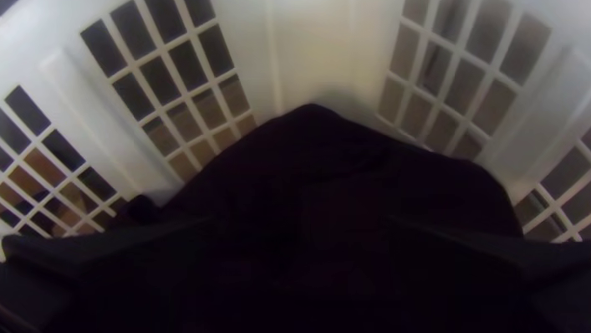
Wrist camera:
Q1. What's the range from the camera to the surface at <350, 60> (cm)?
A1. 20.4 centimeters

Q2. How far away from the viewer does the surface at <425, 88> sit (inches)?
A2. 6.6 inches

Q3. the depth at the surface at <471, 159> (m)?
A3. 0.166 meters

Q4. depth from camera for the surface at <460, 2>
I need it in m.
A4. 0.114 meters

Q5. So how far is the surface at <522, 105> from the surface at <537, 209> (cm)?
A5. 7.2 centimeters

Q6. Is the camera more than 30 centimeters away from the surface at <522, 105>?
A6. no

